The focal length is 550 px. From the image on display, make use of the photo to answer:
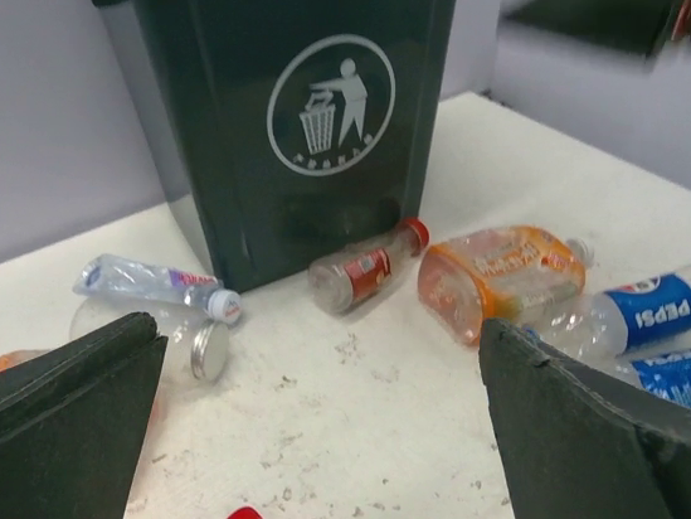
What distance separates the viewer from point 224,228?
512 millimetres

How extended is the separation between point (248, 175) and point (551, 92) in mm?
620

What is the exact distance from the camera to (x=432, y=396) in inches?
18.95

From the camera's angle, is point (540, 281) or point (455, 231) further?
point (455, 231)

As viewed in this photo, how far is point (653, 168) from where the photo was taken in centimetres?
79.9

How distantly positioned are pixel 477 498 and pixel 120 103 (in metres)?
0.55

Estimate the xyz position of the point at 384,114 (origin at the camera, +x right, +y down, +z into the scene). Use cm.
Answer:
(3.7, -13.8, 52.1)

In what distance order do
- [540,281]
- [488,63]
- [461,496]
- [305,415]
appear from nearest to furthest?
[461,496]
[305,415]
[540,281]
[488,63]

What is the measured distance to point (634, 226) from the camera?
0.66 metres

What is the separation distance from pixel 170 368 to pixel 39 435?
1.286ft

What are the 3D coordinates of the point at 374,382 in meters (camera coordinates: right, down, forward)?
(0.026, 0.111, 0.494)

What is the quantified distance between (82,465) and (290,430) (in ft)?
1.22

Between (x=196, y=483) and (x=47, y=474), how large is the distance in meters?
0.37

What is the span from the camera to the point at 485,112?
0.89 m

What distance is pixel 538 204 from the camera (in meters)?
0.70

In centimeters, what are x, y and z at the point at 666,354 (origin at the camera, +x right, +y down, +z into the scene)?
(26.8, 7.9, 45.6)

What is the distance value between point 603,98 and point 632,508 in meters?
0.87

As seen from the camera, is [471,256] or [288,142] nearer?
[288,142]

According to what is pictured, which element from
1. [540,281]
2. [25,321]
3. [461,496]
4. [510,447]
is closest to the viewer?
[510,447]

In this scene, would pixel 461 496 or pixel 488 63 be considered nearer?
pixel 461 496

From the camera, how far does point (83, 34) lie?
56.7 cm

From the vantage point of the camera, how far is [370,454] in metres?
0.44

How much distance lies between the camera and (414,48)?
0.49 metres
